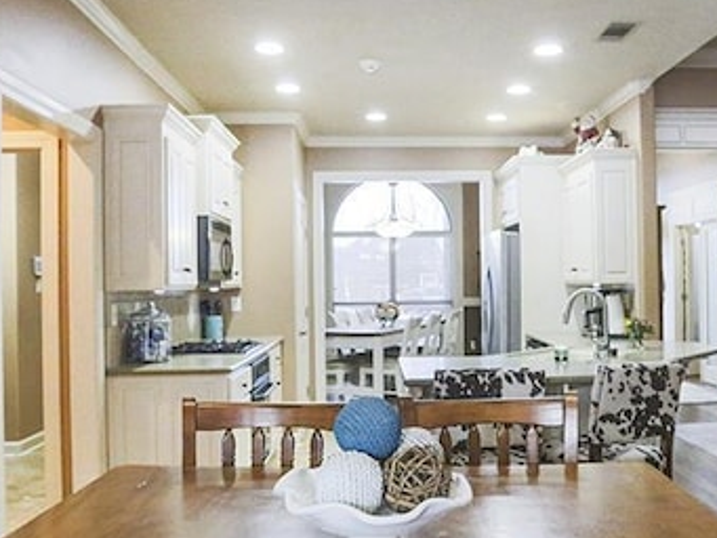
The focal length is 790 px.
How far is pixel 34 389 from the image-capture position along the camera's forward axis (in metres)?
5.77

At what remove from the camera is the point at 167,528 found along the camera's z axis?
1.44 m

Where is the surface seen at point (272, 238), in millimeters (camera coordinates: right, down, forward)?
(-691, -250, 6368)

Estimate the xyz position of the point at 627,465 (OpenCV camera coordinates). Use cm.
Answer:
(63, 46, 186)

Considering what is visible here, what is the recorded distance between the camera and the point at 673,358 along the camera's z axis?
13.1ft

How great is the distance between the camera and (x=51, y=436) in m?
3.99

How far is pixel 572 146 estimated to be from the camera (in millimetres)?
7279

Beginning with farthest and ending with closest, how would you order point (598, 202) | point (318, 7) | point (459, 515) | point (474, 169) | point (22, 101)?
1. point (474, 169)
2. point (598, 202)
3. point (318, 7)
4. point (22, 101)
5. point (459, 515)

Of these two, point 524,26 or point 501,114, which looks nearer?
point 524,26

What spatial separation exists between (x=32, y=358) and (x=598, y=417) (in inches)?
163

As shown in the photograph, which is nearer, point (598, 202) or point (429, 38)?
point (429, 38)

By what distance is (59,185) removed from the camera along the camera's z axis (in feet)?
13.1

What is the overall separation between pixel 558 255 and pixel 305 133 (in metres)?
2.47

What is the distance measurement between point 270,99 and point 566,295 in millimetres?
2992

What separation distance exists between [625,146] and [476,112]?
48.6 inches

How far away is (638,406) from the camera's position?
10.4 feet

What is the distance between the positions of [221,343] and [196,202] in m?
0.95

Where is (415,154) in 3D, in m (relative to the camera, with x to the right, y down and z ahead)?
(0.55, -1.11, 7.54)

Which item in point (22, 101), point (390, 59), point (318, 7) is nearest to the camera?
point (22, 101)

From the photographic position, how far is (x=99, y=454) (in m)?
3.90

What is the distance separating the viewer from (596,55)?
4666 mm

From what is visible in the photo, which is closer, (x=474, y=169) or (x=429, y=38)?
(x=429, y=38)

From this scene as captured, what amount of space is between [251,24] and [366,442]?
3238mm
